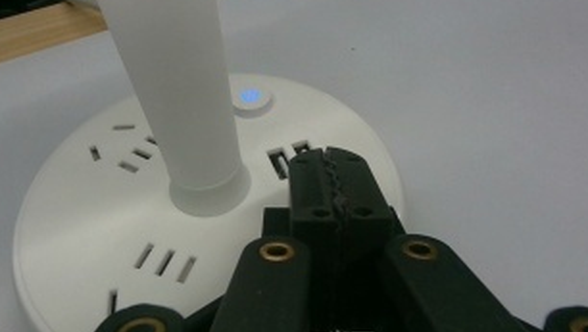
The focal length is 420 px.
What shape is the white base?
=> round, like a disc
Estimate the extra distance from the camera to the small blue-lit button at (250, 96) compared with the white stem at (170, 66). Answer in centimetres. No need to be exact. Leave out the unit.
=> 7
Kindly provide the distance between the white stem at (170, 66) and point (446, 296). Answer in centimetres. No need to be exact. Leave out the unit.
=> 6
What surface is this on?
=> It is on a plain, pale grey surface.
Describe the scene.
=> A white device with a circular base and an upright column stands on a pale grey surface. Its base has several socket slots and a small button glowing blue. A black gripper with brass-coloured rings at its joints reaches in from the bottom of the view.
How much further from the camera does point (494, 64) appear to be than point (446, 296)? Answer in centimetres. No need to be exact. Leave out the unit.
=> 16
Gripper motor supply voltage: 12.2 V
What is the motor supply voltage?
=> 12.2 V
